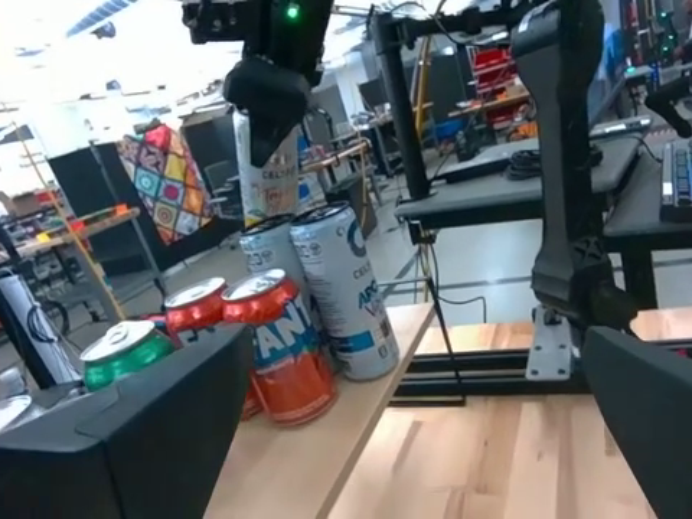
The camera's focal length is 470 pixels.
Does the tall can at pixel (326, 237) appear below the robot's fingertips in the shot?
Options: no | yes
no
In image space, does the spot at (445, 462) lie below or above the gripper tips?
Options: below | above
below
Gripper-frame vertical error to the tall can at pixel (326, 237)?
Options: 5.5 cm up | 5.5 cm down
5.5 cm down
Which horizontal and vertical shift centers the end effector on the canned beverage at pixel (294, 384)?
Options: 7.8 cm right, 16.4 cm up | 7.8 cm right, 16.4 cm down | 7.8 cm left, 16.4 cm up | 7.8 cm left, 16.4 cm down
7.8 cm left, 16.4 cm down
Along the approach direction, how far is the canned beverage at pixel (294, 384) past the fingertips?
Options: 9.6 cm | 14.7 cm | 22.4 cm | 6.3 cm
22.4 cm
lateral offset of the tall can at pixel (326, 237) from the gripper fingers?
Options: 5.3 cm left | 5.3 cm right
5.3 cm left
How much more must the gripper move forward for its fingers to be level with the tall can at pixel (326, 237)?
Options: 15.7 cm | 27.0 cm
27.0 cm
